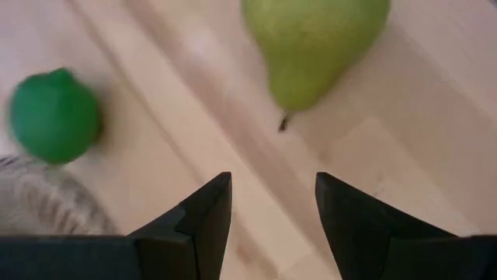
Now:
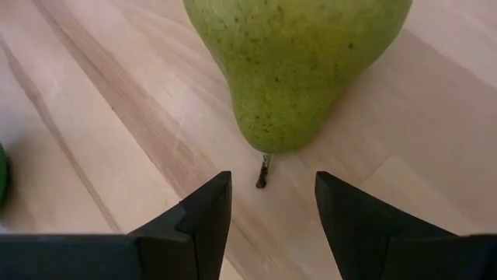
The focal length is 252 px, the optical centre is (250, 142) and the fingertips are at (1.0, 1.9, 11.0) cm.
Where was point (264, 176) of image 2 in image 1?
[284, 123]
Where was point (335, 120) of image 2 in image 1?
[336, 89]
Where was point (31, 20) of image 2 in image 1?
out of view
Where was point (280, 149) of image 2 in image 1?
[296, 109]
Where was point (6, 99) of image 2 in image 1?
[90, 55]
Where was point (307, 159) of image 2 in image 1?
[313, 115]
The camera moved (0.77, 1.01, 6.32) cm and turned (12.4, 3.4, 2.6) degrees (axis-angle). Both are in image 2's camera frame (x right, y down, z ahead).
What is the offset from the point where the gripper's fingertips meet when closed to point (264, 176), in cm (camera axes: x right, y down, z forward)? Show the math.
Match in image 1: (284, 123)
Lens distortion: small
With the camera's turn undone = (284, 123) rotated by (-12.4, -3.4, -2.6) degrees = (269, 177)
Disparity in x = 269 − 264 = 5 px, too small to triangulate
Estimated depth ≈ 12.7 cm
Right of the camera = (x − centre x) × depth / focal length = (264 − 250) × 12.7 / 252 = 0.7 cm
Down from the camera = (y − centre y) × depth / focal length = (176 − 142) × 12.7 / 252 = 1.7 cm
Offset = (right, down, depth) − fingertips = (0.7, 1.7, 12.7) − (1.0, 1.9, 11.0) = (-0.3, -0.2, 1.7) cm
Would the fingertips close on that exact spot? no
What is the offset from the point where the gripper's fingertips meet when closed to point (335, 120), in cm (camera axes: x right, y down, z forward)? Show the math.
Match in image 1: (336, 89)
Lens distortion: small
With the camera's turn undone = (336, 89) rotated by (-12.4, -3.4, -2.6) degrees = (317, 141)
Disparity in y = 141 − 120 = 21 px
Pixels from centre = 141 − 142 = -1 px
Depth = (focal length × move down − pixels from centre × move ahead) / disparity = (252 × 1.01 − (-1) × 6.32) / 21 = (254.52 − (-6.32)) / 21 = 260.84 / 21 = 12.4 cm
Right of the camera = (x − centre x) × depth / focal length = (335 − 250) × 12.4 / 252 = 4.2 cm
Down from the camera = (y − centre y) × depth / focal length = (120 − 142) × 12.4 / 252 = -1.1 cm
Offset = (right, down, depth) − fingertips = (4.2, -1.1, 12.4) − (1.0, 1.9, 11.0) = (3.2, -3.0, 1.4) cm
Would the fingertips close on that exact spot? no
